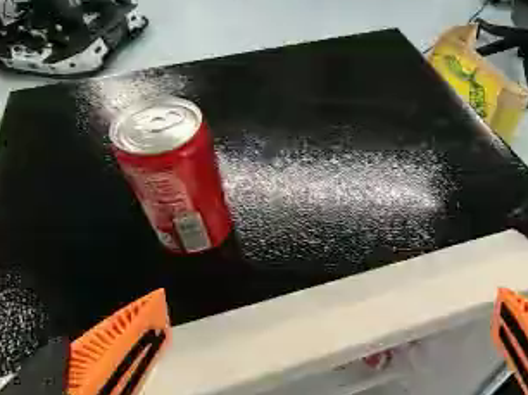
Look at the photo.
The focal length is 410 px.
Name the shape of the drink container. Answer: A cylinder
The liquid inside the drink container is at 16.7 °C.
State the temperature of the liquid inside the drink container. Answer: 16.7 °C
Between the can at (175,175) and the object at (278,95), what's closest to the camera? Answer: It's the can.
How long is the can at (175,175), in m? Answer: Around 0.108 metres, longest side.
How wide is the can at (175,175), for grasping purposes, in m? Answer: About 0.055 metres, judging by the image.
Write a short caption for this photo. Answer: A robot gripper's view of a lone drink can on a glossy surface.
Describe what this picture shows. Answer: A red drink can stands on a shiny black surface with a pale edge, with orange gripper fingers at the bottom corners and a yellow item in the background.
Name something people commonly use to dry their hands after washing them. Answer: A towel
